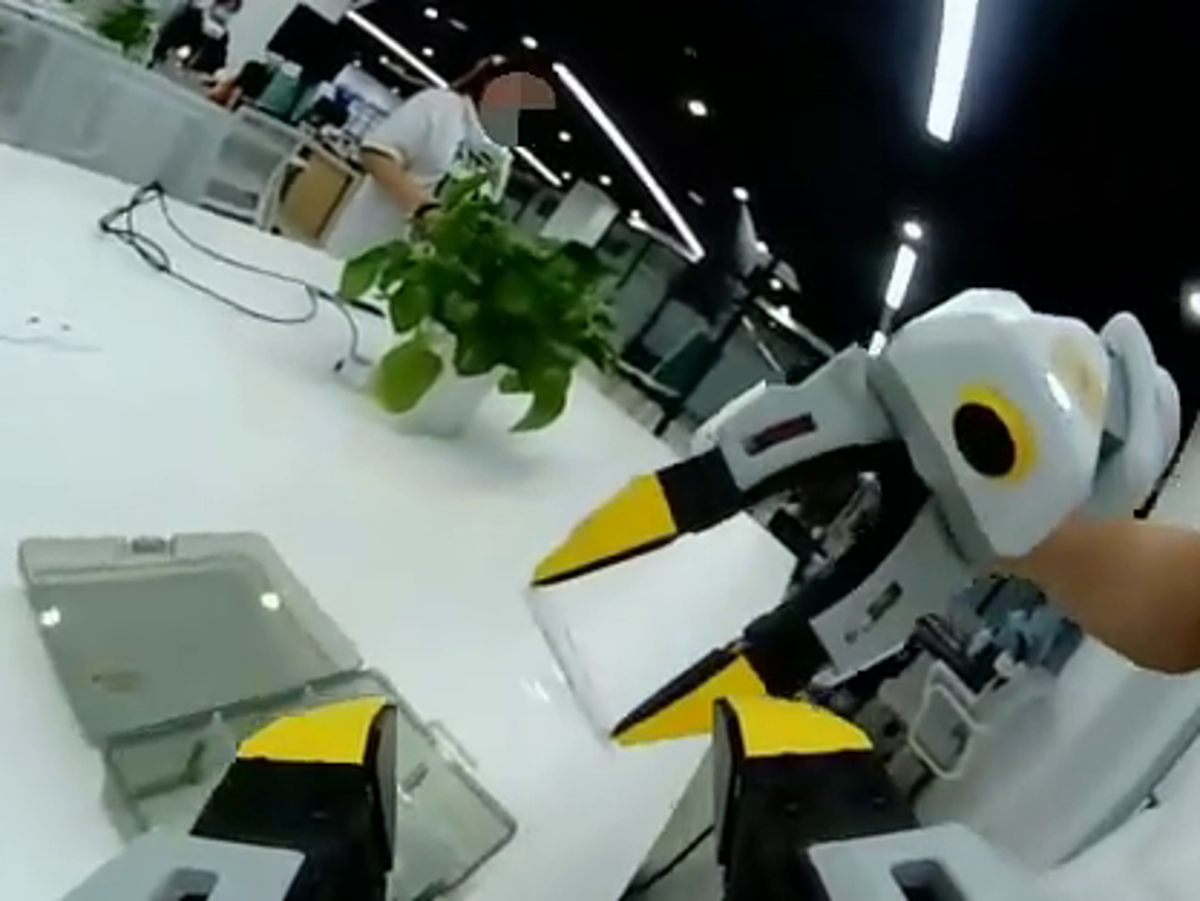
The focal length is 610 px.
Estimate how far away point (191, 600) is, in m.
0.273
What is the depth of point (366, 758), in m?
0.083
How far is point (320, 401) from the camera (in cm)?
63.2
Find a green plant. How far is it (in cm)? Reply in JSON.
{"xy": [513, 297], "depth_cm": 66.4}
